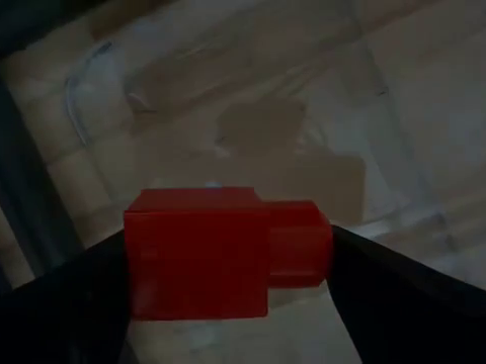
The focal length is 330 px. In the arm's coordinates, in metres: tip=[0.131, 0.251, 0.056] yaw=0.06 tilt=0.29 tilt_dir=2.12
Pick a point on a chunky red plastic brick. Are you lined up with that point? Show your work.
Chunky red plastic brick: pixel (226, 253)
Going straight down, the gripper lands at: (238, 242)
Error right in the picture ≈ -0.002 m
Error up in the picture ≈ 0.004 m
Picture right, in the arm's axes = (cos(yaw), sin(yaw)) = (cos(0.06), sin(0.06)) = (0.998, 0.060)
Picture up, in the arm's axes = (-sin(yaw), cos(yaw)) = (-0.060, 0.998)
Move = error right · picture right + error up · picture up = -0.002 · (0.998, 0.060) + 0.004 · (-0.060, 0.998) = (-0.002, 0.004) m
Target = tip + move = (0.131, 0.251) + (-0.002, 0.004) = (0.129, 0.255) m
Length of the move = √((-0.002)² + 0.004²) = 0.004 m
Lined up (within 0.02 m)? 0.004 < 0.02, so yes
